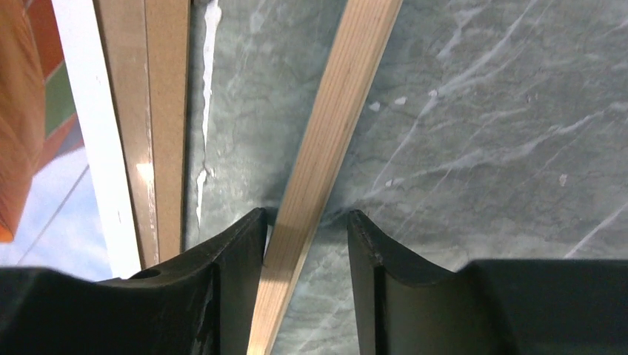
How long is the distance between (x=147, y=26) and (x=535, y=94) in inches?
6.14

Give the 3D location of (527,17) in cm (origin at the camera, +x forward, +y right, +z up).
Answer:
(12.1, 7.9, 6.0)

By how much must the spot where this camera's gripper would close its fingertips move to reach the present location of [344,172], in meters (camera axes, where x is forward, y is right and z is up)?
(-0.004, 0.017, 0.020)

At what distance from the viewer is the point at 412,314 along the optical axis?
0.05m

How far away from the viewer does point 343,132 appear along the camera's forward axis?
0.12 meters

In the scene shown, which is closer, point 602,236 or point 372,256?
point 372,256

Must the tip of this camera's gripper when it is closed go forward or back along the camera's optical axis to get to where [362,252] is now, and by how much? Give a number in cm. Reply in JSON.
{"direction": "back", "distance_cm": 4.8}

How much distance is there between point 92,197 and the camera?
14.6cm

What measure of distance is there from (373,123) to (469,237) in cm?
7.6

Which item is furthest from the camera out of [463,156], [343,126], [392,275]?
[463,156]

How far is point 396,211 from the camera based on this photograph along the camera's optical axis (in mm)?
152

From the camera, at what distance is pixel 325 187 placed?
0.427 ft

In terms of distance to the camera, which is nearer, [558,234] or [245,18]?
[245,18]

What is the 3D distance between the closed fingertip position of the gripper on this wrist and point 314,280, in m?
0.04

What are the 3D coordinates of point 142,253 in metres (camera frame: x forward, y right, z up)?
(0.157, -0.087, -0.038)

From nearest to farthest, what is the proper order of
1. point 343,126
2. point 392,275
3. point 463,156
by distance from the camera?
point 392,275 → point 343,126 → point 463,156

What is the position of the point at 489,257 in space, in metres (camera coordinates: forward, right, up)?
(0.160, 0.085, -0.041)

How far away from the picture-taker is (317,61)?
0.419 feet

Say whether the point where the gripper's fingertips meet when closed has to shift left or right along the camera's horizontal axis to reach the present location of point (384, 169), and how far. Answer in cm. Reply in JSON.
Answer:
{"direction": "right", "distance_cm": 3.5}

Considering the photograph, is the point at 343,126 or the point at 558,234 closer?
the point at 343,126

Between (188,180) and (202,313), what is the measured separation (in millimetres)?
89

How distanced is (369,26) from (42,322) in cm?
11.4

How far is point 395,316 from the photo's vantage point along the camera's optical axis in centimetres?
6.2

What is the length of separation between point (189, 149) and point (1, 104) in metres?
0.08

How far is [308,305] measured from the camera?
17.3cm

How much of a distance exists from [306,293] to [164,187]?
0.09m

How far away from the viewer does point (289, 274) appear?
0.14 metres
